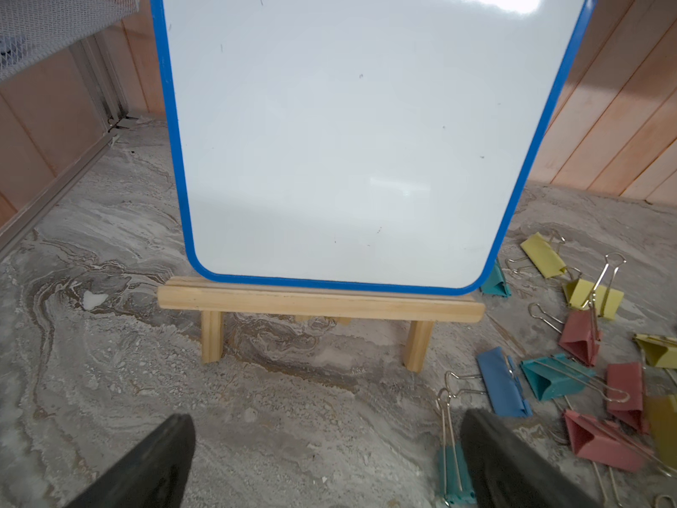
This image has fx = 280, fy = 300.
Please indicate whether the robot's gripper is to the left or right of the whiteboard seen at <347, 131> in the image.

Left.

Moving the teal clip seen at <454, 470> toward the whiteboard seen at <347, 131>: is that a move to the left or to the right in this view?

Left.

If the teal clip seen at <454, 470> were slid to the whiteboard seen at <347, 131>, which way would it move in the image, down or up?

Up.

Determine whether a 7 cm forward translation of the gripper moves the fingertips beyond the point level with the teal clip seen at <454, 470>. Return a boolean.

True

